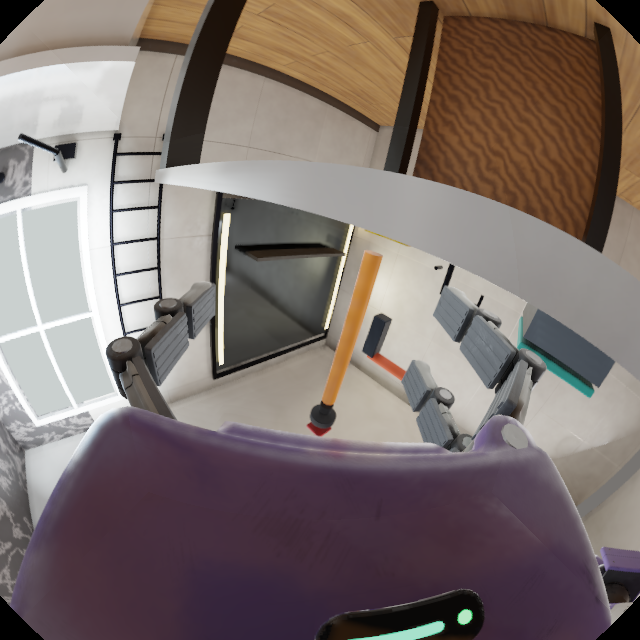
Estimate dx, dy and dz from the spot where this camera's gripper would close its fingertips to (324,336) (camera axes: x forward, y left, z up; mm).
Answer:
(2810, -51, -193)

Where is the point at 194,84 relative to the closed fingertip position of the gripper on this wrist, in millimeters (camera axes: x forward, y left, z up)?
(59, 170, 315)

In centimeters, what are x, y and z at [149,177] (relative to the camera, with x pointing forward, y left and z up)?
(100.6, 92.1, 77.0)

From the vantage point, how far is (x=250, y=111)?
3.836 ft

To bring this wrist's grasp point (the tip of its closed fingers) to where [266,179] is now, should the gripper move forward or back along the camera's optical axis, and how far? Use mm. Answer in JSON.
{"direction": "back", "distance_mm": 42}

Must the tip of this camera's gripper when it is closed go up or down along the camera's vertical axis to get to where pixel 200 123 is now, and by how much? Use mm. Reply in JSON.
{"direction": "up", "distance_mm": 269}

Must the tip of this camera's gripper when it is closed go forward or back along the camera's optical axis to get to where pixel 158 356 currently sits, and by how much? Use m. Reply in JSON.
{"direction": "back", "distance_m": 0.063}

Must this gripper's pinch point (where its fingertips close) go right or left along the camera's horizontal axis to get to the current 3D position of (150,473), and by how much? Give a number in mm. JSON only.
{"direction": "left", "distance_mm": 21}

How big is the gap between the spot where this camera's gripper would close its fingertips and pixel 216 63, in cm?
38.8

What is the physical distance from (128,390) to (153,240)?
1.48m

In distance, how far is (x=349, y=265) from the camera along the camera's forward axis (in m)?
2.60

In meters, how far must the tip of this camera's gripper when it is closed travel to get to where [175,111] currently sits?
0.34

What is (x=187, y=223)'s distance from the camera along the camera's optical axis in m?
1.32

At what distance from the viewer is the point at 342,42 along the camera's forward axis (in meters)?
0.68

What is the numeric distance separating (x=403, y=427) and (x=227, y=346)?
173.6 centimetres

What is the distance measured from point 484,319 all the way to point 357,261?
2.51 metres

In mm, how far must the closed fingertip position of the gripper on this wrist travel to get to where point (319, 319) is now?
2580

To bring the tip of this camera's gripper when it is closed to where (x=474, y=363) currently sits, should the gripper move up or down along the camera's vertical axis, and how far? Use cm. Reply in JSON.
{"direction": "down", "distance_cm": 2.0}

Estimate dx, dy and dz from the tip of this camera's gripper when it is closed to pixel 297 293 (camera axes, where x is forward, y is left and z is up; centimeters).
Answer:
(213.7, 20.5, 23.9)

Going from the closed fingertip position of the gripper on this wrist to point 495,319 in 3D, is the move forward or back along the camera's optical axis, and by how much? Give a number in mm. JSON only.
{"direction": "back", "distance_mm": 45}
